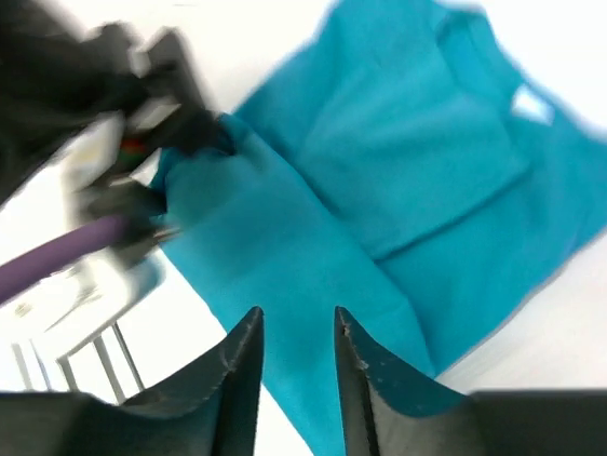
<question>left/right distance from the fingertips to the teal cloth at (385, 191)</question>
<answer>Right by 5.3 cm.</answer>
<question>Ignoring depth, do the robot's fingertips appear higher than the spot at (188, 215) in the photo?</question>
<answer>No.</answer>
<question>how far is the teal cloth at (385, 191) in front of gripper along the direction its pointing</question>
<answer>Roughly 11.8 cm.</answer>
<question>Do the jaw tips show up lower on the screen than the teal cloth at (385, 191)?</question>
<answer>Yes.</answer>
